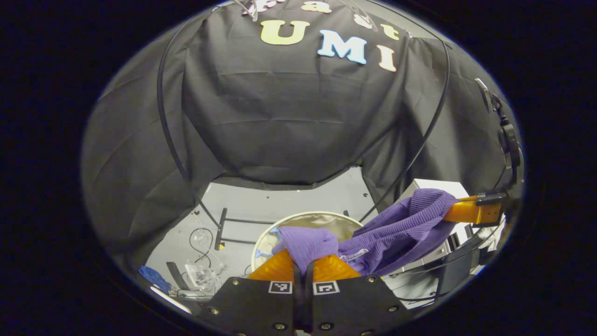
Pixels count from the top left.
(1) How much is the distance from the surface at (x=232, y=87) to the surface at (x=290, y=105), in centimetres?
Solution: Straight line: 38.7 centimetres.
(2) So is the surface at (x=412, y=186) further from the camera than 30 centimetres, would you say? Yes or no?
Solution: yes
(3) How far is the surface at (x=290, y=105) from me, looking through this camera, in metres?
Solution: About 0.835 metres from the camera.
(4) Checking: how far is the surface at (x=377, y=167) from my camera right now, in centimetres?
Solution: I'd say 124.8 centimetres.
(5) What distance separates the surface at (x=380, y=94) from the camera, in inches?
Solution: I'd say 33.9 inches.
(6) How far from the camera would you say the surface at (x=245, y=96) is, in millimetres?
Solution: The surface at (x=245, y=96) sits about 749 millimetres away.
